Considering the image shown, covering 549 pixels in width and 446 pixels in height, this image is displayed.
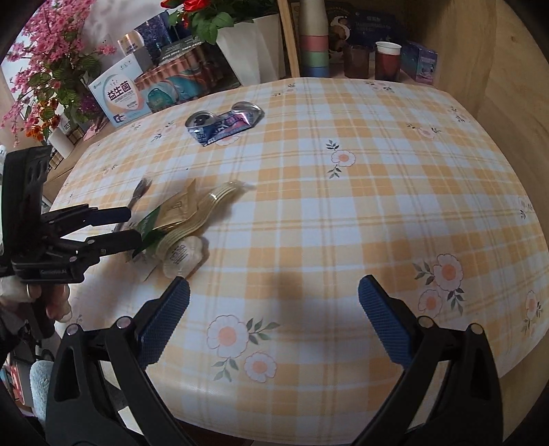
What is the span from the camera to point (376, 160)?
0.235m

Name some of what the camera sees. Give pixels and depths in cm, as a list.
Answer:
- packet [165,216]: 20.3 cm

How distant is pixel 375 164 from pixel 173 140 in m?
0.342

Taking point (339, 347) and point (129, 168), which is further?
point (129, 168)

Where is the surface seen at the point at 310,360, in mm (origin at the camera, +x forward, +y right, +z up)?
(138, 28, -111)

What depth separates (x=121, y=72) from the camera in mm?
413

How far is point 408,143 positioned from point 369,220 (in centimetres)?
15.4

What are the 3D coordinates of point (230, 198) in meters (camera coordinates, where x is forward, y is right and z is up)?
(0.238, -0.051, 0.024)

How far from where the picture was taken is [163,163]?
0.311m

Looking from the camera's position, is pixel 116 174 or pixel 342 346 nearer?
pixel 342 346

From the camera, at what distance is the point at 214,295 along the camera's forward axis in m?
0.181

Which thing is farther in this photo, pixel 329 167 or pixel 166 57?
pixel 166 57

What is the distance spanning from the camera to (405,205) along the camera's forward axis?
0.640 feet

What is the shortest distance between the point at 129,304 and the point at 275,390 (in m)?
0.180

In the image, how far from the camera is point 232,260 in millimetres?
197

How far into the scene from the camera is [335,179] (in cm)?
22.8

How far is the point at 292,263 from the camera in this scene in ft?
0.610

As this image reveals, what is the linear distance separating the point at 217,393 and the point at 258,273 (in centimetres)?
12.0
